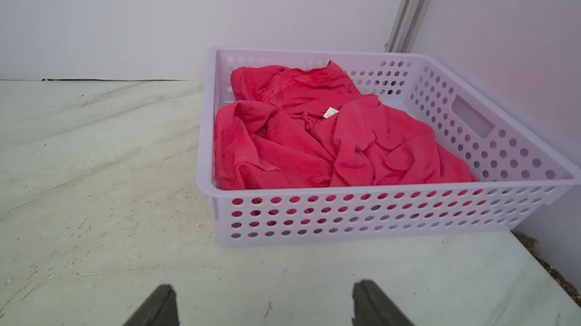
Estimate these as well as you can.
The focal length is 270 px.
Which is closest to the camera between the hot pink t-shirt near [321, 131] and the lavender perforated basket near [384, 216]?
lavender perforated basket

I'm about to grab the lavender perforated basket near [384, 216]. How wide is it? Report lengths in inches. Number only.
13.4

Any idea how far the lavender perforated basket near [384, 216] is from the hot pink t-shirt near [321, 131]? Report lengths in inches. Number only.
4.7

